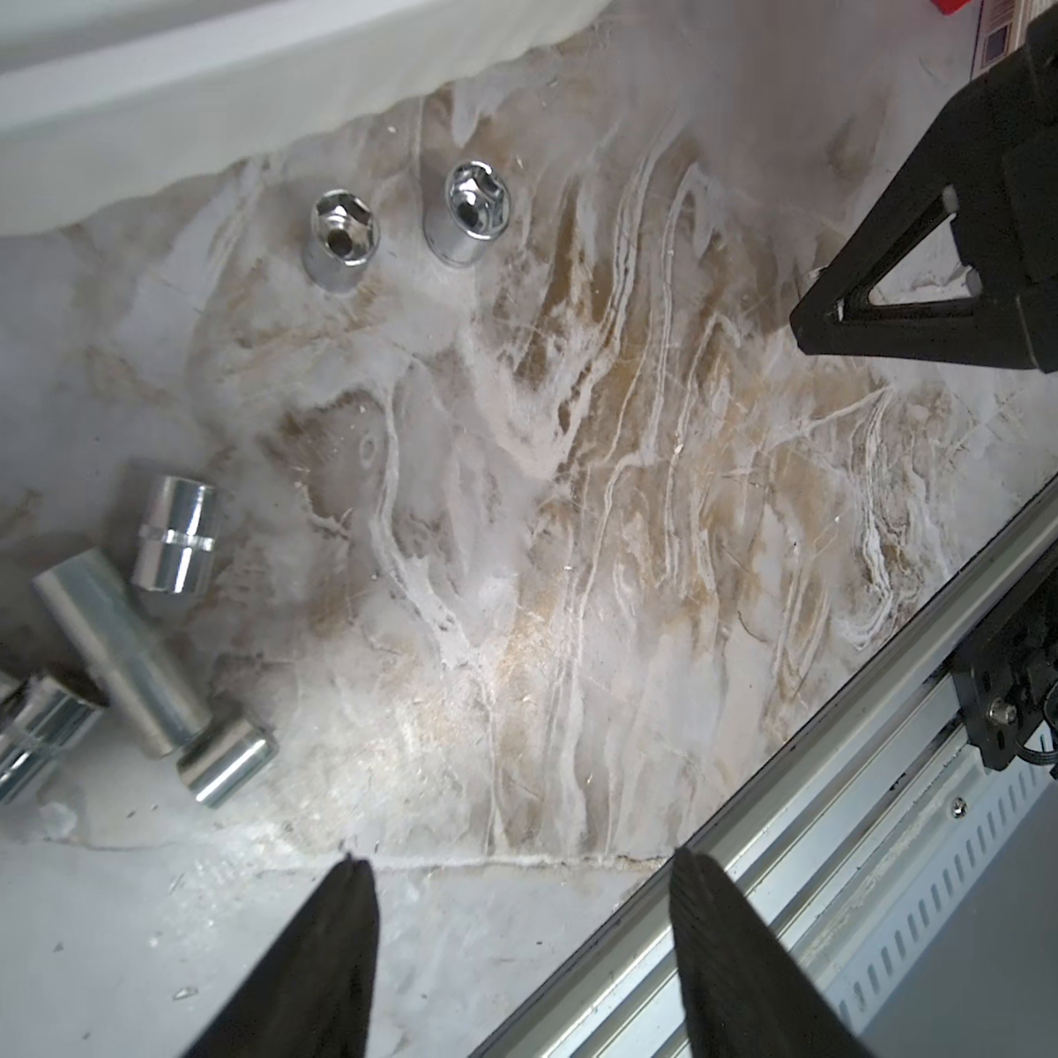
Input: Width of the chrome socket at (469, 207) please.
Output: That'd be about 2.6 cm.
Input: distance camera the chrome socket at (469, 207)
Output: About 16.5 cm from the camera.
